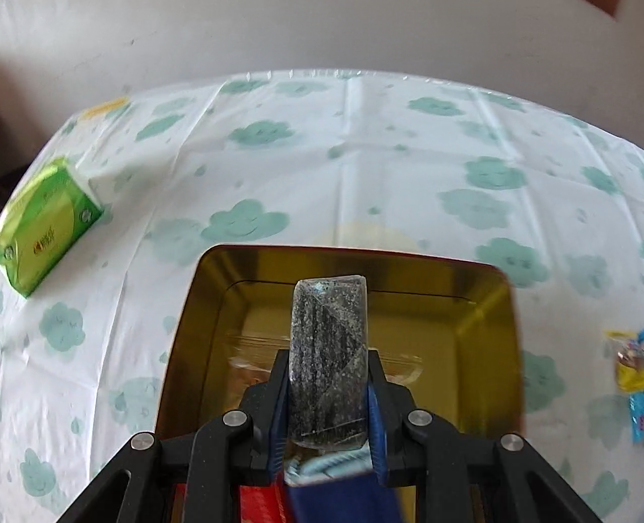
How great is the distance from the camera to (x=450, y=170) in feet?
0.84

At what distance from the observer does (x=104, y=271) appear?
224mm

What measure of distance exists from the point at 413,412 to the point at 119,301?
0.23 meters

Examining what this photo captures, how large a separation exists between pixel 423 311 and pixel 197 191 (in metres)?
0.21

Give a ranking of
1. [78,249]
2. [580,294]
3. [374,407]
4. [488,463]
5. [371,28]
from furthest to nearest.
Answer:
[371,28], [78,249], [580,294], [374,407], [488,463]

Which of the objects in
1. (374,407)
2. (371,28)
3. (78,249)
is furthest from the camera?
(371,28)

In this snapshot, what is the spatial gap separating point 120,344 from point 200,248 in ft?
0.32

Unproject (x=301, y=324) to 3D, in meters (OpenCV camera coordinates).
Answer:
(-0.007, 0.022, 0.105)

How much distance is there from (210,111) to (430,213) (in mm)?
284

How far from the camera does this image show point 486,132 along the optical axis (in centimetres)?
28.9

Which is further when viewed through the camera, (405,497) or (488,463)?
(405,497)

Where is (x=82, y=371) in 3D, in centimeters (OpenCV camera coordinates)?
(-19.0, 8.3, 17.9)

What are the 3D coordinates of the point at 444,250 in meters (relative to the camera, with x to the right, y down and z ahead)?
(0.090, -0.009, 0.215)

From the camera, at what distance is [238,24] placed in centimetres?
78.8

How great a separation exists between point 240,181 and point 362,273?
5.88 inches

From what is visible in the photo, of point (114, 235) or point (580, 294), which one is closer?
point (580, 294)

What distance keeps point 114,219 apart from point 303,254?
0.714 feet

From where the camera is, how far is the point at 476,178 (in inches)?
9.90

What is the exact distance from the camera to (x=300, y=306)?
109 mm

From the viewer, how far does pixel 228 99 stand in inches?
13.47

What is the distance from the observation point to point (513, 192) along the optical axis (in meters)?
0.24

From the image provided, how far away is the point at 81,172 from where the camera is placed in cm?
30.6

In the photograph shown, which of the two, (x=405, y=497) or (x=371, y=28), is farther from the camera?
(x=371, y=28)
